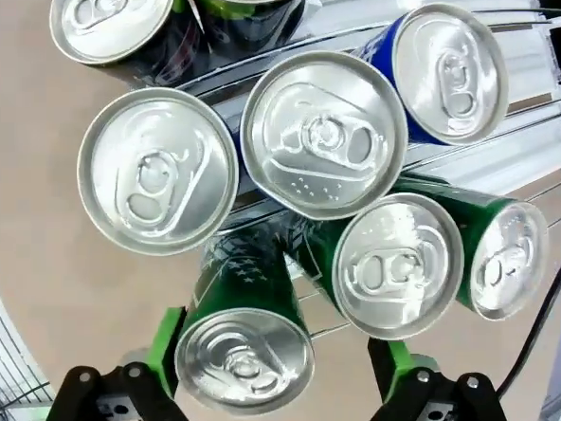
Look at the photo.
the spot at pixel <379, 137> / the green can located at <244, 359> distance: 9 cm
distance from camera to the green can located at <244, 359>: 11 cm
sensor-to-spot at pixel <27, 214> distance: 23 cm
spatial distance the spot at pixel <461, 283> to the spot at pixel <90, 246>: 25 cm
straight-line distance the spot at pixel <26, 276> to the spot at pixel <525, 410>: 66 cm
